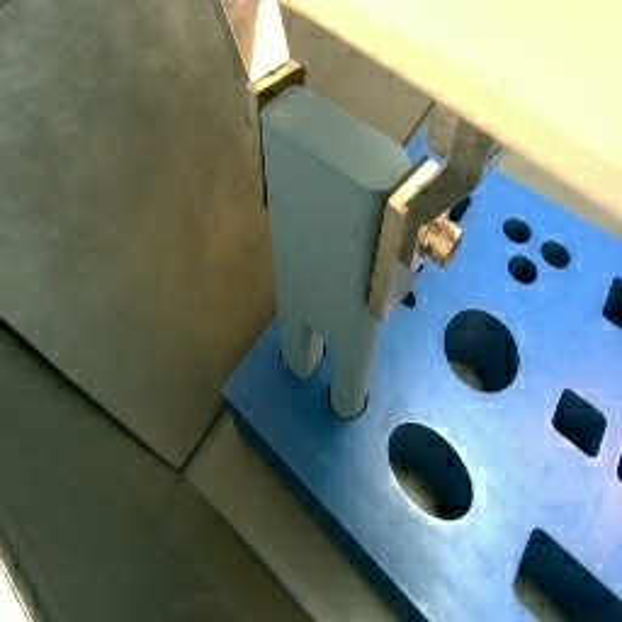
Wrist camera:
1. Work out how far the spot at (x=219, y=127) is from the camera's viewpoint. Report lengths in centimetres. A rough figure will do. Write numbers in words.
Twenty-seven centimetres.
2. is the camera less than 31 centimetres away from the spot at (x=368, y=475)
Yes.
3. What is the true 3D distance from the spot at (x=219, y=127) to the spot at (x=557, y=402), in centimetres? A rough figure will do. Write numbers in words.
Twenty-five centimetres.
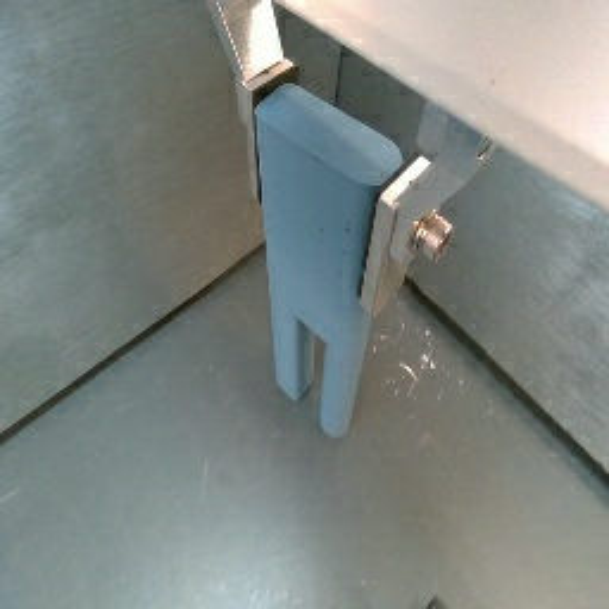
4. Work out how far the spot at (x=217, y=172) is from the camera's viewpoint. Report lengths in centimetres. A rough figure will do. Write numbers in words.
Twenty-eight centimetres.
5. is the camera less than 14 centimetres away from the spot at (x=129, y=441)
No.
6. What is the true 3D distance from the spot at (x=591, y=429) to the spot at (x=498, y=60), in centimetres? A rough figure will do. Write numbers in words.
Twenty-two centimetres.
